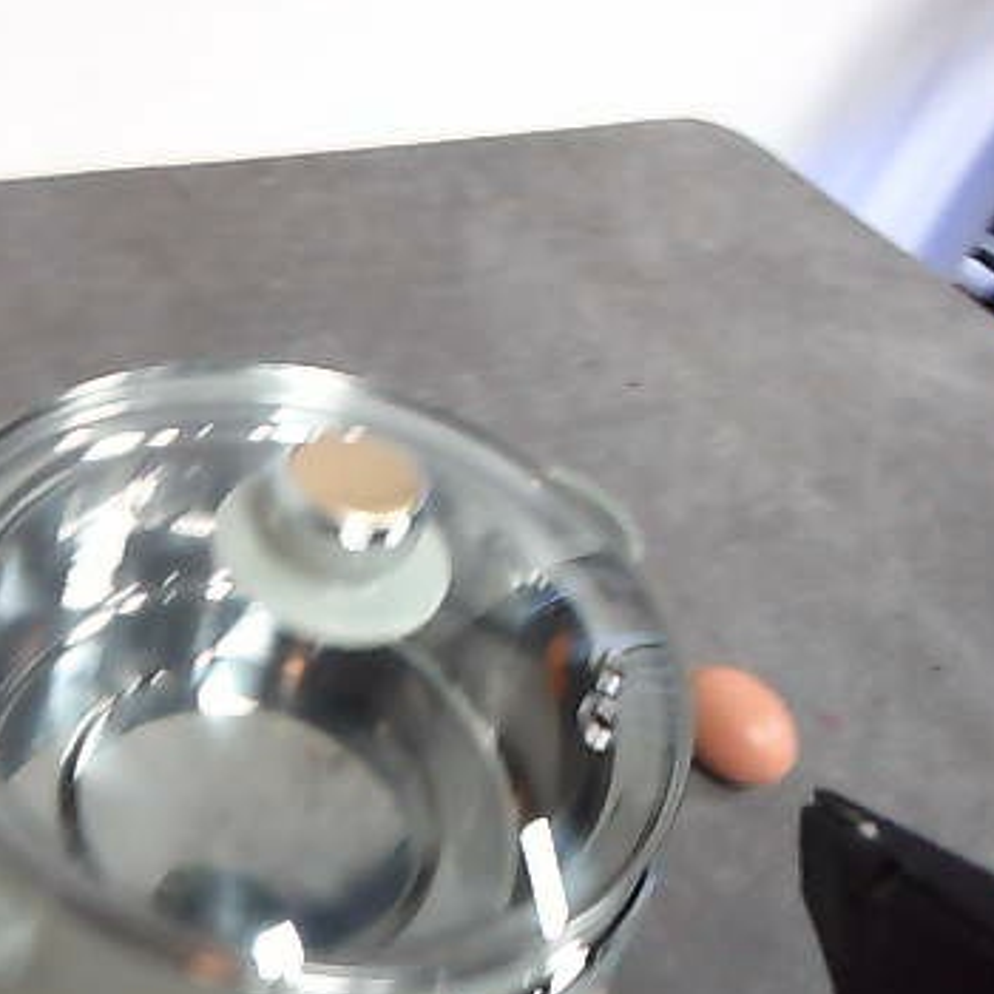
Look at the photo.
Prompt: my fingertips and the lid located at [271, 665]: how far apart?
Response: Approximately 372 mm.

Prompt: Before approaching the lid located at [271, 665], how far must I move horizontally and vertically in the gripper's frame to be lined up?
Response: 39 mm left; 135 mm down.

